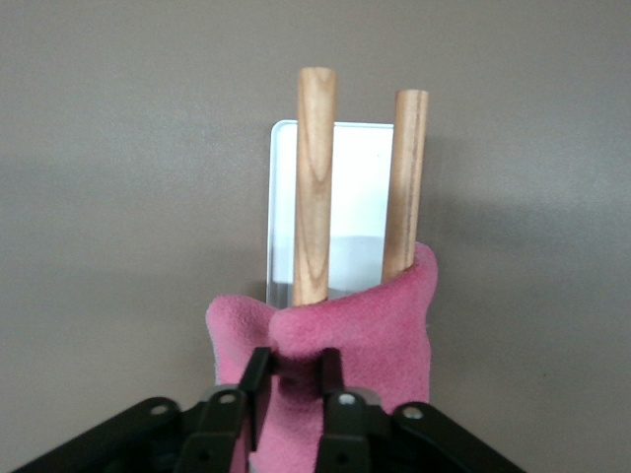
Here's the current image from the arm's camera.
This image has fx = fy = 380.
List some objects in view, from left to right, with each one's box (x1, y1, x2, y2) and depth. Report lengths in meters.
white plastic tray: [266, 120, 392, 308]; 0.272 m
wooden stick: [293, 68, 336, 305]; 0.140 m
wooden stick: [382, 90, 428, 282]; 0.173 m

